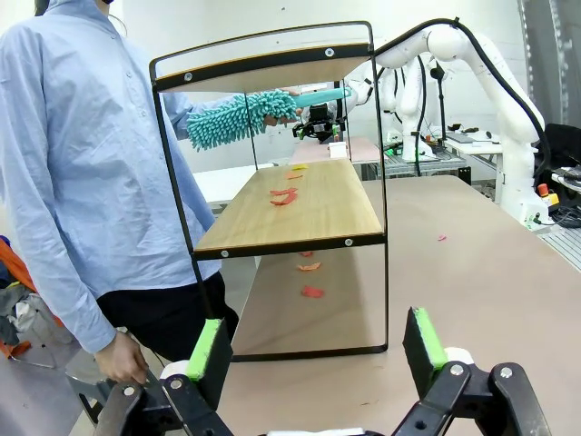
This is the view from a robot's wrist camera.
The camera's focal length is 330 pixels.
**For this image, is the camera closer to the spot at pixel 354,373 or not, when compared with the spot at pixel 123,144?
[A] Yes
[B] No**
A

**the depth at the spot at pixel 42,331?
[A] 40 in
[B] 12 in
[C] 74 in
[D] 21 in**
C

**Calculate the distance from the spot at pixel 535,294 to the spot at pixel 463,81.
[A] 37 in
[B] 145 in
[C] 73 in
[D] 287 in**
B

